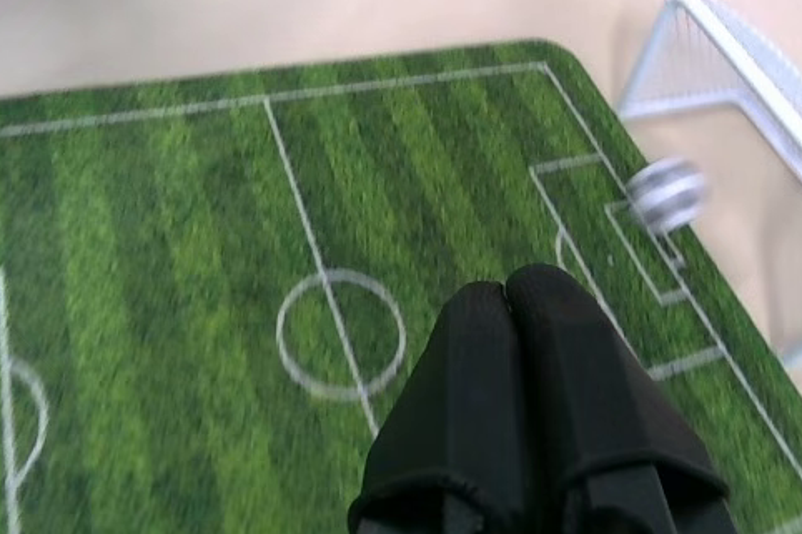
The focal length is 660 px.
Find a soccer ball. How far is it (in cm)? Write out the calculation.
Pixel: (666, 190)
Opposite edges: (657, 160), (679, 226)
Size in the image = sqrt((679 - 657)^2 + (226 - 160)^2) = 70 px
Actual size: about 2.3 cm
Depth = focal length * actual size / size in the image = 660 * 2.3 / 70 = 21.7 cm
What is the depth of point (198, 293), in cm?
15.7
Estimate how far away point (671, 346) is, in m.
0.18
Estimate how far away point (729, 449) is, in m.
0.17
